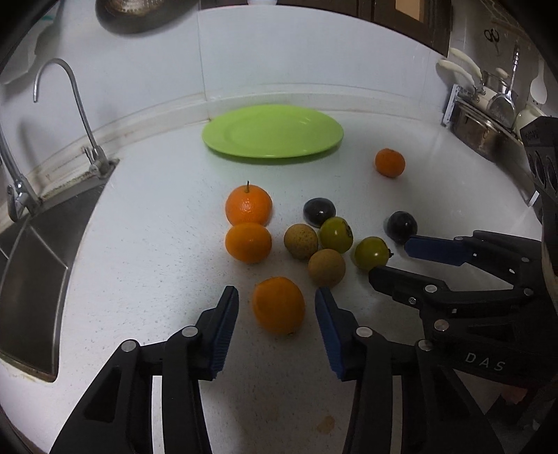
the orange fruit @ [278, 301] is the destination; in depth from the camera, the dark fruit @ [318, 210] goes closer
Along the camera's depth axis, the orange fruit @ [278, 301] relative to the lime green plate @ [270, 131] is closer.
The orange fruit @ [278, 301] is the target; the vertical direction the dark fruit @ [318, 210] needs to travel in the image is down.
